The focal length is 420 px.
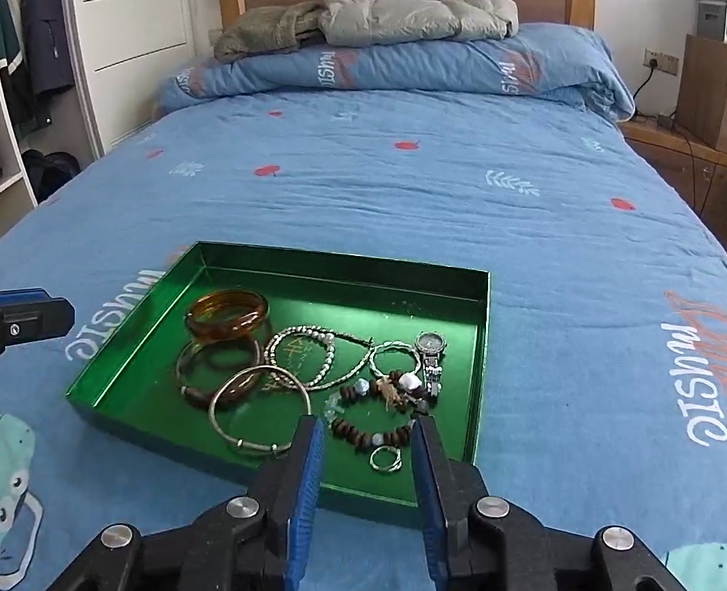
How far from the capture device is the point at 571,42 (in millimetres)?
1050

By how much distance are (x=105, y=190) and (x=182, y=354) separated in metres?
0.59

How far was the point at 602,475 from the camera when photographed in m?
0.23

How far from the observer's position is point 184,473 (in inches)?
9.85

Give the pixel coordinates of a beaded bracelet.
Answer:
[376, 438]

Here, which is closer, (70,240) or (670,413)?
(670,413)

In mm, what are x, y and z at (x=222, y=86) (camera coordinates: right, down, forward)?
(-469, -705, 1226)

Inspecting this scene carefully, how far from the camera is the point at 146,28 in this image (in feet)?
4.44

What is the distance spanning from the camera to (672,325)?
1.096 ft

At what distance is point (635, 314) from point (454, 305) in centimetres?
18.7

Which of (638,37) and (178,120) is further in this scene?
(638,37)

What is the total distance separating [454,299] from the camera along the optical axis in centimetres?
37.3

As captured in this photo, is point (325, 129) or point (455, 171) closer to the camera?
point (455, 171)

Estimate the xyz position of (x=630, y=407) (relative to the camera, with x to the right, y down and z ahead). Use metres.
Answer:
(0.206, 0.084, 0.268)

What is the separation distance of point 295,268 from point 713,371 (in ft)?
1.38

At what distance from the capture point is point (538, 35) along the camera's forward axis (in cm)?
108.3

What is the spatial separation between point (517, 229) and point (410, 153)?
0.29m

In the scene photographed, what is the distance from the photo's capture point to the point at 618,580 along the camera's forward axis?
0.167ft
